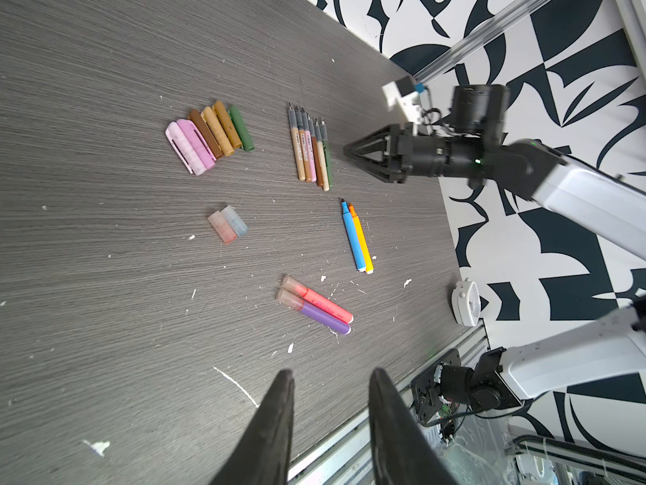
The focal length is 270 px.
How far is the white clock at pixel 466,302 located from the surface at 61,195, in inches? Number only.
28.5
Which one's nearer, the surface at 120,416 or the white clock at pixel 466,302?
surface at 120,416
Measure the straight-line distance from the surface at 636,302 to the surface at 120,416. Report lengths in inches. Number only.
23.6
Looking at this photo, is the surface at 172,450 or the surface at 636,302 farther from where the picture was taken?
surface at 636,302
Depth to the surface at 61,195, please. Report lengths in inches. Number only.
9.5
What's the distance to the surface at 463,311 from the camera position, in inches? Number only.
25.8
